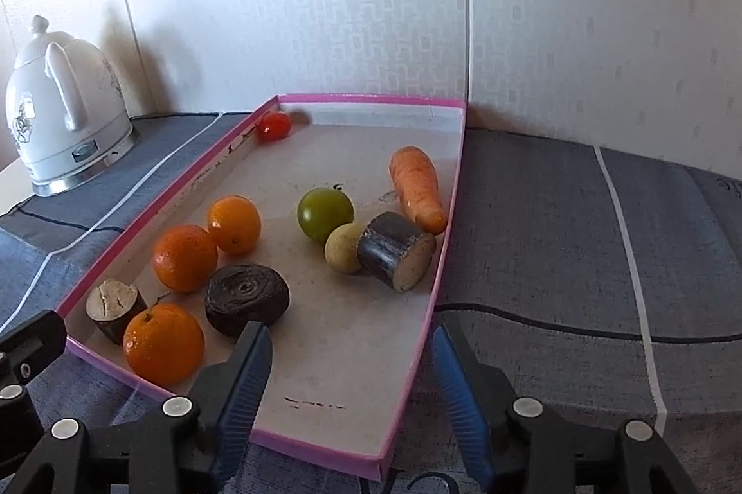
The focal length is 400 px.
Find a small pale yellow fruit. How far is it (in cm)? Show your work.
Location: (344, 249)
Edge pixels: (340, 274), (345, 223)
Size in the image = sqrt((345 - 340)**2 + (274 - 223)**2) = 51 px
Actual size ~ 2.7 cm
Depth = focal length * actual size / size in the image = 400 * 2.7 / 51 = 21.2 cm
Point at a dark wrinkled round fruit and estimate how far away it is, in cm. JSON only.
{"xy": [246, 294], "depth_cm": 18.4}
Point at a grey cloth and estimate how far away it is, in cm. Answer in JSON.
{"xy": [650, 265], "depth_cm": 19.4}
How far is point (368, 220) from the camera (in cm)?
25.5
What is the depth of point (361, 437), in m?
0.14
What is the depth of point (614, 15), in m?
0.23
